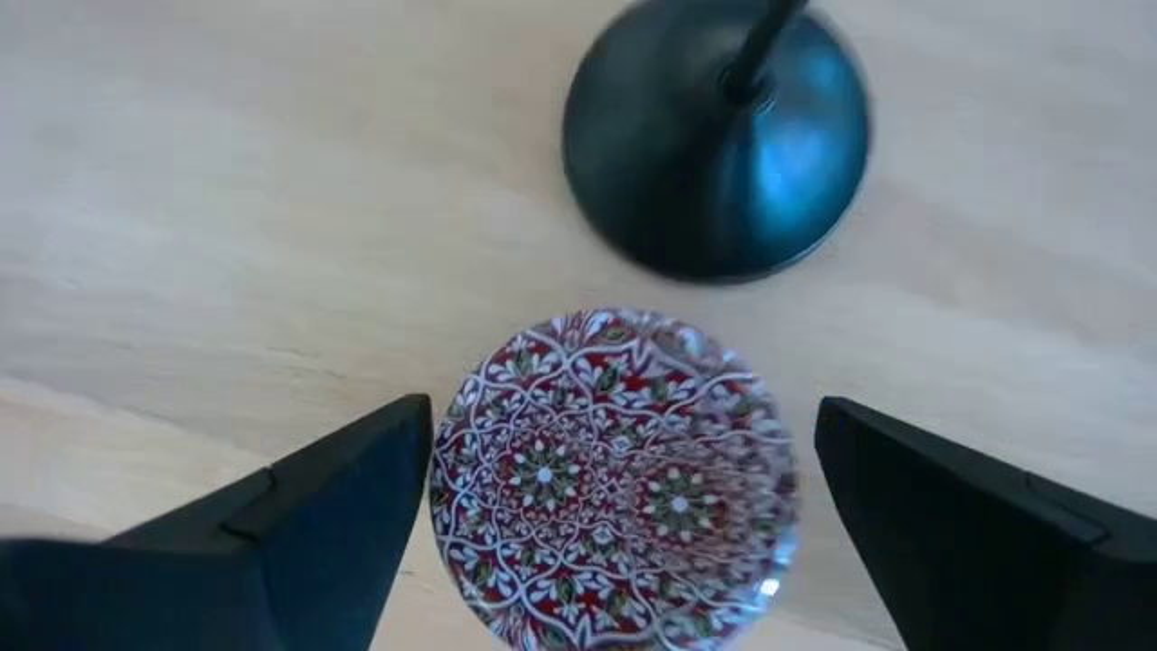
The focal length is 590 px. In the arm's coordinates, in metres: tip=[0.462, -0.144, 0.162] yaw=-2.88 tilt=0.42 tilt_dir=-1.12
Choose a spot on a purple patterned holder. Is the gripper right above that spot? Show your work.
Purple patterned holder: at (615, 489)
Going straight down, the gripper lands at: (632, 424)
Offset right in the image: about -0.003 m
Offset up in the image: about -0.010 m
Image right, in the arm's axes = (cos(yaw), sin(yaw)) = (cos(-2.88), sin(-2.88)) = (-0.966, -0.259)
Image up, in the arm's axes = (-sin(yaw), cos(yaw)) = (0.259, -0.966)
Move = offset right * image right + offset up * image up = -0.003 * (-0.966, -0.259) + (-0.010) * (0.259, -0.966) = (0.000, 0.010) m
Goal = tip + move = (0.462, -0.144) + (0.000, 0.010) = (0.462, -0.134) m
Distance to move = sqrt(0.000^2 + 0.010^2) = 0.010 m
Lined up (within 0.02 m)? 0.010 < 0.02, so yes
